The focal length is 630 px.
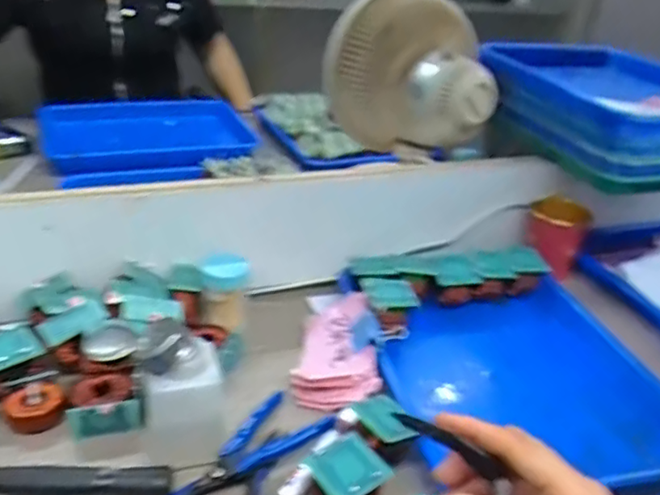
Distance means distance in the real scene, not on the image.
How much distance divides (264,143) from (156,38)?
0.365 meters

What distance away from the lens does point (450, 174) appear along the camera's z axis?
0.877 meters

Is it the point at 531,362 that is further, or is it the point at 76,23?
the point at 76,23

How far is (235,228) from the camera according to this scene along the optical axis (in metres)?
1.100

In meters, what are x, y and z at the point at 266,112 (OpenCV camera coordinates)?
(-0.120, -0.256, 1.196)

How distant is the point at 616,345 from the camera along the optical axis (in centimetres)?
62.1

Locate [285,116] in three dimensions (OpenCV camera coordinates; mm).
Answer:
(-83, -244, 1174)

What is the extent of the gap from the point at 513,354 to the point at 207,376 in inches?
13.85

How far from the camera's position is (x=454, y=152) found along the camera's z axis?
1.008m

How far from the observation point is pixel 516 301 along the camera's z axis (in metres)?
0.726

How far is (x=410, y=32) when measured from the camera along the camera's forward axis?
0.861 m

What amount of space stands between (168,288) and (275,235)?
1.658 ft

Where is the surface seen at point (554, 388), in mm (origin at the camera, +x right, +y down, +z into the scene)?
(215, 135, 599)

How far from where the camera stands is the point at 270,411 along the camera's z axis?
1.764ft

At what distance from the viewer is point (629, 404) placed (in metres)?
0.553

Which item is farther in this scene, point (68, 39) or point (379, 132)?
point (68, 39)

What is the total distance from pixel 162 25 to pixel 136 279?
806 millimetres

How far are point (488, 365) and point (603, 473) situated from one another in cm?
15.4

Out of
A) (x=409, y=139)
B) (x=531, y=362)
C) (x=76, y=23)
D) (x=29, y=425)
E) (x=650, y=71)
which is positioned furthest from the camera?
(x=76, y=23)

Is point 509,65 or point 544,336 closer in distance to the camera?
point 544,336

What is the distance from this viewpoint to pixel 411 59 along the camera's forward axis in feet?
2.875

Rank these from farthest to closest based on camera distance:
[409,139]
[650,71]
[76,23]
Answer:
1. [76,23]
2. [650,71]
3. [409,139]

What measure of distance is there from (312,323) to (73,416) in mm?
242
